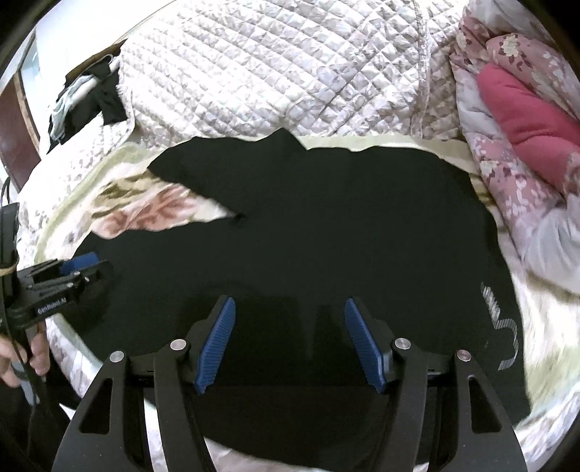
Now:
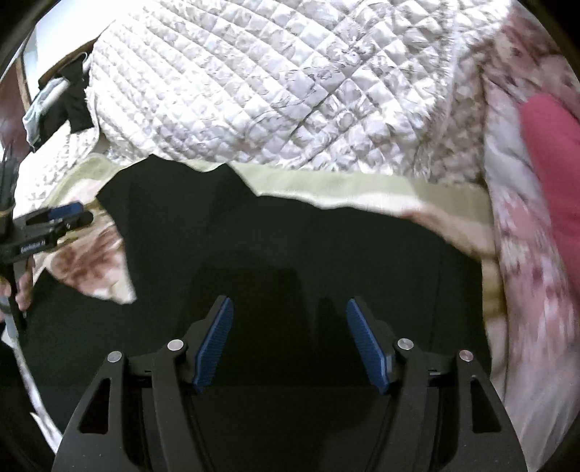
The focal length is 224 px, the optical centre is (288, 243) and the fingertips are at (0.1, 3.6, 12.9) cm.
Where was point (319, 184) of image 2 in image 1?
[349, 142]
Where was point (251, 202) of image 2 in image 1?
[299, 158]
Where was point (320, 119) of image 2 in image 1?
[342, 101]
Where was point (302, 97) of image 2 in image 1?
[329, 85]
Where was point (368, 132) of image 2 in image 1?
[376, 108]
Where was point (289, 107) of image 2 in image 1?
[320, 92]
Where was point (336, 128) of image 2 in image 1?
[352, 107]
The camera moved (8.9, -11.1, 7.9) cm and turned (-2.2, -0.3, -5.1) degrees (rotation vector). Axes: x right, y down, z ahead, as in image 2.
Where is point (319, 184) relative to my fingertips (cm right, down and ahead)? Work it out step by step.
Match in image 1: (349, 142)
Lens distortion: too large to triangulate
Estimated depth ≈ 28.2 cm
Right of the camera ≈ 4.1 cm
Down from the camera ≈ -7.7 cm
Offset = (right, down, depth) − fingertips = (4.1, -7.7, 28.2) − (0.1, 3.6, 12.9) = (4.0, -11.3, 15.3) cm
Between the fingers? no
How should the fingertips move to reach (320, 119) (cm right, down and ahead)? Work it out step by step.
Match in image 1: (342, 101)
Lens distortion: too large to triangulate
Estimated depth ≈ 28.4 cm
Right of the camera ≈ 4.7 cm
Down from the camera ≈ -17.8 cm
Offset = (right, down, depth) − fingertips = (4.7, -17.8, 28.4) − (0.1, 3.6, 12.9) = (4.6, -21.4, 15.5) cm
Between the fingers? no
